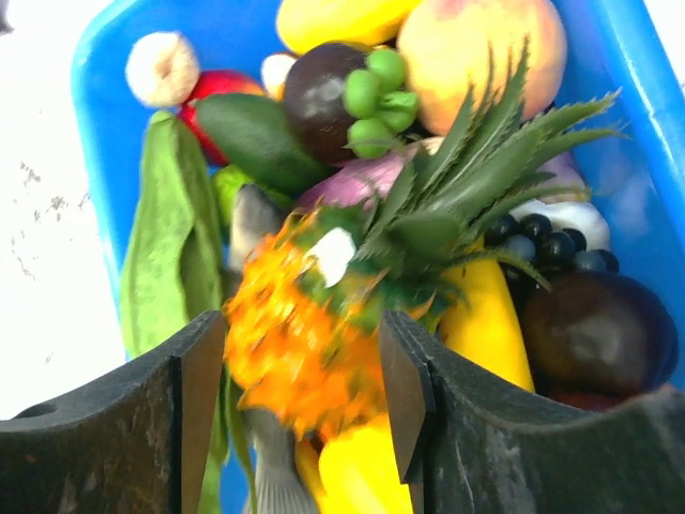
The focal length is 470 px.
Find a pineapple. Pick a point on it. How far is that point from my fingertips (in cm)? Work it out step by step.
Where the fingertips would meet: at (303, 317), depth ≈ 14.9 cm
Pineapple: at (353, 261), depth ≈ 18.1 cm
Forward = object depth - fingertip depth = 18.1 - 14.9 = 3.2 cm
Right of the fingertips ≈ 1.8 cm
Down from the fingertips ≈ -1.8 cm
Distance = √(forward² + right² + down²) = √(3.2² + 1.8² + (-1.8)²) = 4.1 cm
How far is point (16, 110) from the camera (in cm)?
54.7
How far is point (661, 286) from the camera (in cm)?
20.3
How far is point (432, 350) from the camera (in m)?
0.10
